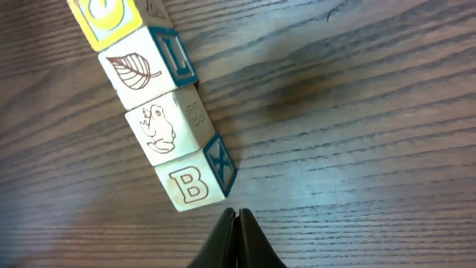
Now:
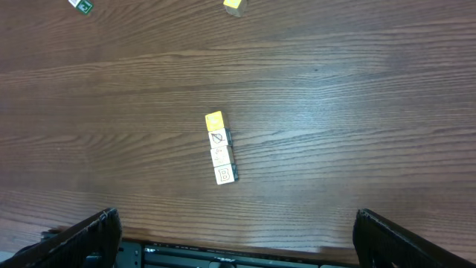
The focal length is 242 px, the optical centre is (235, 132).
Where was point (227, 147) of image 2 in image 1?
[178, 93]
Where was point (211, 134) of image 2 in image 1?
[109, 61]
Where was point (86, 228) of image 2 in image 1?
on the gripper
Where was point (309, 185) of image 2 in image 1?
[461, 165]
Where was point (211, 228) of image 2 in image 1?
out of view
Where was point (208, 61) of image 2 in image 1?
out of view
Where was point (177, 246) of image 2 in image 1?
out of view
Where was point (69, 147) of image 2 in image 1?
out of view
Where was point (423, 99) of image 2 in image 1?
out of view
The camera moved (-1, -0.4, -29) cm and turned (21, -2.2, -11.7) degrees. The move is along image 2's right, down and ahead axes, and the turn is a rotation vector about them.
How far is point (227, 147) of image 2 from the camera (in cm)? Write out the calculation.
In image 1: (178, 93)
Lens distortion: small
Without the rotation = (178, 93) rotated by (-21, 2.2, 11.7) degrees = (188, 172)
Shift in x = 188 − 227 = -39 px
Pixels from centre = 188 − 235 = -47 px
Depth = (focal length × move right − pixels from centre × move ahead) / shift = (242 × (-1) − (-47) × (-29)) / (-39) = (-242 − 1363) / (-39) = -1605 / (-39) = 41.2 cm
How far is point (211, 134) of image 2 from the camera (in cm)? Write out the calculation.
In image 1: (109, 61)
Lens distortion: small
Without the rotation = (109, 61) rotated by (-21, 2.2, 11.7) degrees = (134, 130)
Shift in x = 134 − 211 = -77 px
Pixels from centre = 134 − 235 = -101 px
Depth = (focal length × move right − pixels from centre × move ahead) / shift = (242 × (-1) − (-101) × (-29)) / (-77) = (-242 − 2929) / (-77) = -3171 / (-77) = 41.2 cm
